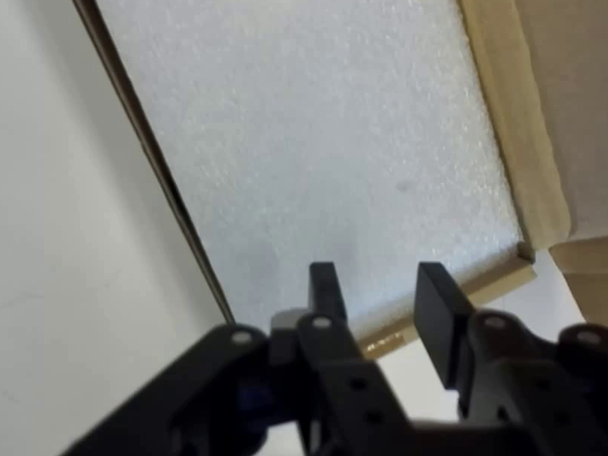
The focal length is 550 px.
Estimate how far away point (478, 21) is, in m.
0.218
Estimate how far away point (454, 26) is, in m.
0.222
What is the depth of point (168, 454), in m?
0.088
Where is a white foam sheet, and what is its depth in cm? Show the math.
Location: (299, 65)
Edge pixels: (172, 172), (467, 45)
Size in the image = √((467 − 172)² + (172 − 45)²) = 321 px
Real size ≈ 13.1 cm
Distance = focal length × real size ÷ size in the image = 550 × 13.1 ÷ 321 = 22.4 cm
